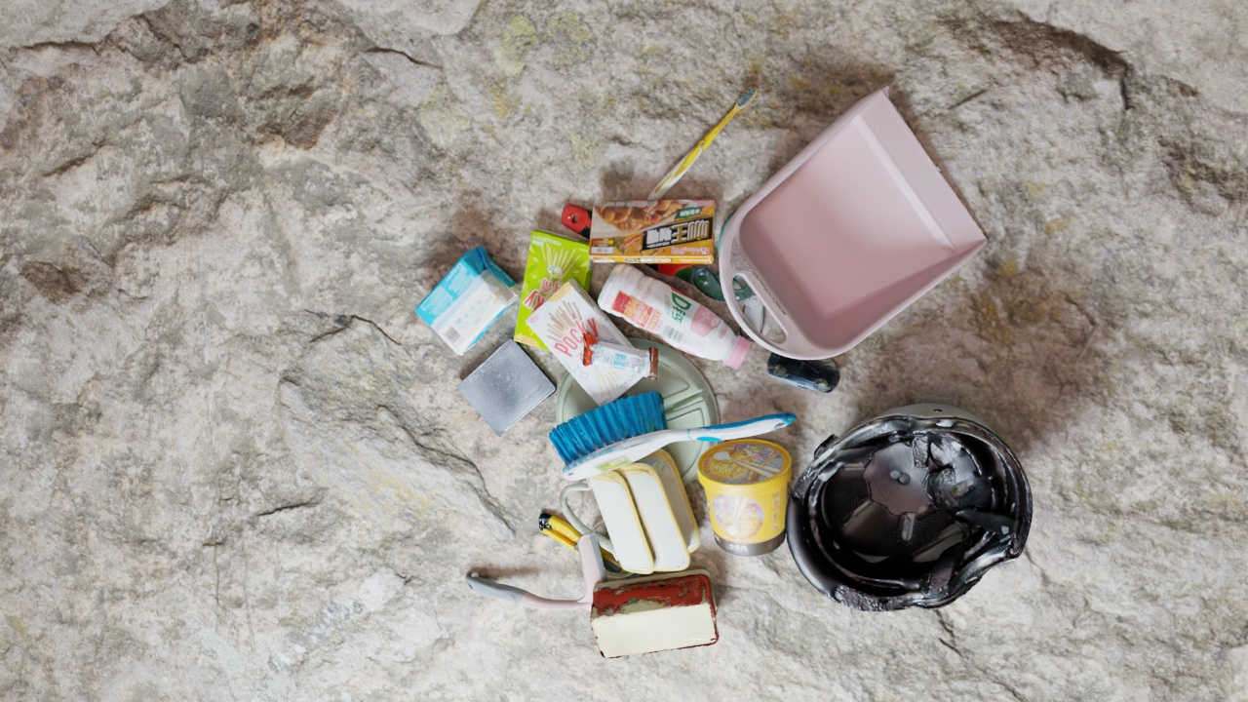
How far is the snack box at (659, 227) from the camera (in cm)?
110.3
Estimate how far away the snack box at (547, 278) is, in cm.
118.5
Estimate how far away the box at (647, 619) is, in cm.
122.0
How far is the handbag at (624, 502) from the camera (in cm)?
120.4
